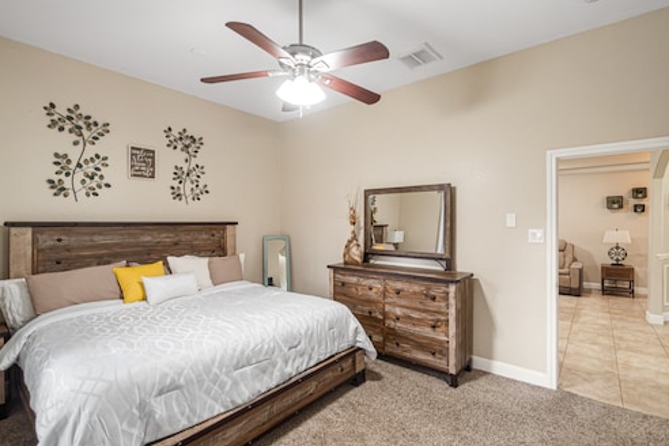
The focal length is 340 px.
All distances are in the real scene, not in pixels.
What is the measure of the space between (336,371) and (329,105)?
333cm

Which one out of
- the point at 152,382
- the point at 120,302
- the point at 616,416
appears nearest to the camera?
the point at 152,382

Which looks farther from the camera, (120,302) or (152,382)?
(120,302)

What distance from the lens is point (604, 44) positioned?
2705 millimetres

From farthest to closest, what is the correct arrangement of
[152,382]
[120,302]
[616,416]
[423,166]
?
[423,166] > [120,302] > [616,416] > [152,382]

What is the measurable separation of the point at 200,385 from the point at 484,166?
302 cm

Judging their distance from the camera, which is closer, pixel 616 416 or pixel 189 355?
pixel 189 355

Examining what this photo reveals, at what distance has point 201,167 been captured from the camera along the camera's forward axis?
4.36 meters

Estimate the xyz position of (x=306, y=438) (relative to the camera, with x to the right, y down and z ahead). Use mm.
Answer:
(-183, 1466, 2275)

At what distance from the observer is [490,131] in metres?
3.28

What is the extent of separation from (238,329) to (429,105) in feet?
9.71

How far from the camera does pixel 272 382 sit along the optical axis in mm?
2274

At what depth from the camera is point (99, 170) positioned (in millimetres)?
3526

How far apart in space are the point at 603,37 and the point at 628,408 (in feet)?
9.72

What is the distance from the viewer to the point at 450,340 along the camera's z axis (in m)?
2.95

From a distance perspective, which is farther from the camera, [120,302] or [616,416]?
[120,302]

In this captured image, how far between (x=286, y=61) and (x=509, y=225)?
2414mm

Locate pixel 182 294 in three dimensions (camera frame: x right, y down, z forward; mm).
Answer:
(-1394, 667, 3188)

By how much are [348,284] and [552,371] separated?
205 cm

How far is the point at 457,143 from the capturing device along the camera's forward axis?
138 inches

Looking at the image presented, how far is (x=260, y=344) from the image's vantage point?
7.36 feet

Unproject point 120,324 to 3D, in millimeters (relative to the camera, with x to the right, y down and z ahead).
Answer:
(-1455, 696, 2361)

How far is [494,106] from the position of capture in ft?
10.7
